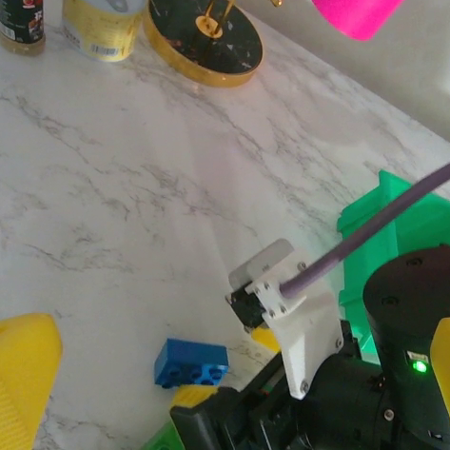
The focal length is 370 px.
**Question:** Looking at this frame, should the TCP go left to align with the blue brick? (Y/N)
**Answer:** Y

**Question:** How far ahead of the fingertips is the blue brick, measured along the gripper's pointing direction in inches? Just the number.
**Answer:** 5

